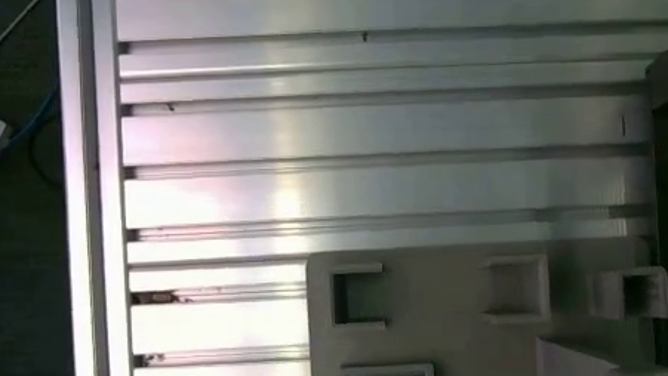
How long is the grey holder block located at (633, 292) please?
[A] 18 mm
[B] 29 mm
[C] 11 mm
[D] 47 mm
D
